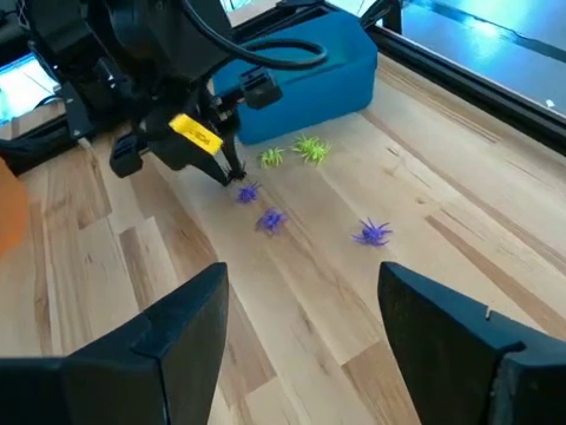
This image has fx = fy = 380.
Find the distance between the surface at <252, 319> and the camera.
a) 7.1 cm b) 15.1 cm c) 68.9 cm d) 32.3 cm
d) 32.3 cm
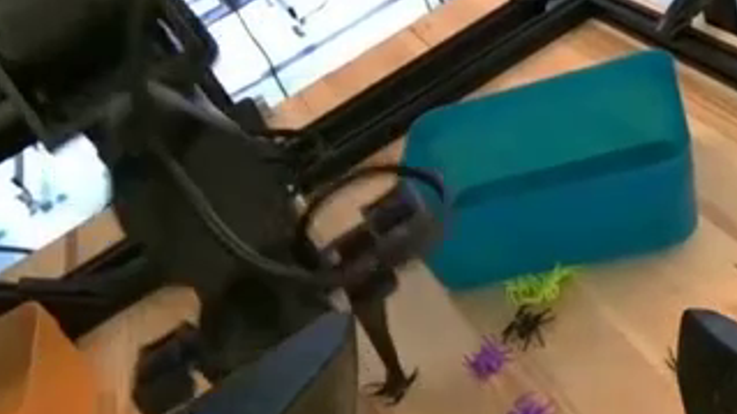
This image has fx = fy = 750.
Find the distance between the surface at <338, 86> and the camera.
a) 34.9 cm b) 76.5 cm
b) 76.5 cm
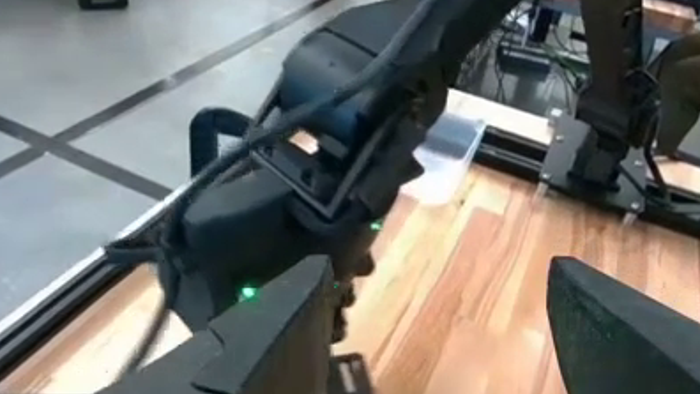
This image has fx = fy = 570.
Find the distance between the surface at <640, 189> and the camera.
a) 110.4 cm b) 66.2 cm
b) 66.2 cm
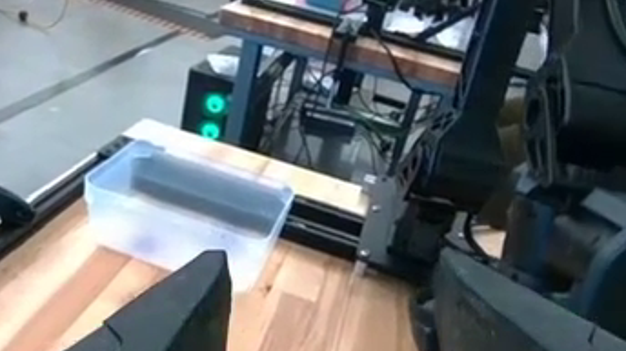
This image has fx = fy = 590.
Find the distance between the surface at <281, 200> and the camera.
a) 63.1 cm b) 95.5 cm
a) 63.1 cm
